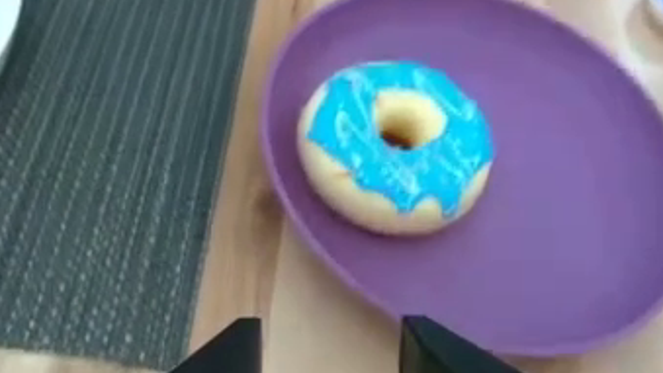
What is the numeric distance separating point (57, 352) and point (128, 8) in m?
0.178

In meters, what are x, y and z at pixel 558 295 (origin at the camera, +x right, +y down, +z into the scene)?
(0.093, 0.046, 0.266)

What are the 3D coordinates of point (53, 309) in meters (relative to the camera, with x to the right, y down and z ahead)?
(-0.104, 0.046, 0.226)

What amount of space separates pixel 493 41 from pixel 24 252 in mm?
248

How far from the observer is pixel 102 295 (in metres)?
0.233

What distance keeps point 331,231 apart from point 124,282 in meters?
0.085

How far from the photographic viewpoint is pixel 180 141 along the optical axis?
11.03 inches

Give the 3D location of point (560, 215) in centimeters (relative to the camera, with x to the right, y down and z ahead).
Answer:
(10.3, 1.4, 29.6)

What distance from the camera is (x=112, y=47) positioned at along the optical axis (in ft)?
0.984

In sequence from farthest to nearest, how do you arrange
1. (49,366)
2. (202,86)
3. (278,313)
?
(202,86) → (278,313) → (49,366)

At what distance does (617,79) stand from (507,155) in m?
0.070

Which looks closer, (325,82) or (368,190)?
(368,190)

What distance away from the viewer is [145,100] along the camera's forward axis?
0.945ft

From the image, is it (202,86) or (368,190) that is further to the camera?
(202,86)

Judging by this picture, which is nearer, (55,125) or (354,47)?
(55,125)

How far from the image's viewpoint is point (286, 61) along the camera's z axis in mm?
287

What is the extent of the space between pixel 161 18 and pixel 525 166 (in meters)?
0.191

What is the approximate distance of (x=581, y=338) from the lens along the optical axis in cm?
24.2

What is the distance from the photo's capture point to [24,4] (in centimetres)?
30.3

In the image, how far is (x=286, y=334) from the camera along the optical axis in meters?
0.242

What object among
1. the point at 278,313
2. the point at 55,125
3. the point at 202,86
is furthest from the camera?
the point at 202,86

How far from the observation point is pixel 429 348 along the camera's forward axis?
0.295 ft
